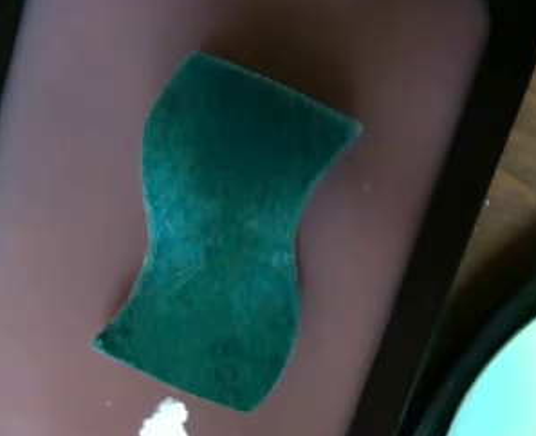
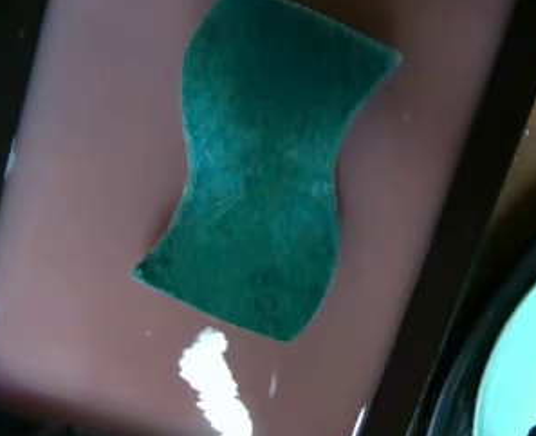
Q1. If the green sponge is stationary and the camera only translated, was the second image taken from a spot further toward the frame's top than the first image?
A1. no

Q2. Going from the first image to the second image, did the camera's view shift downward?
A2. yes

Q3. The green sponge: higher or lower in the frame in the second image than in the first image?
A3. higher

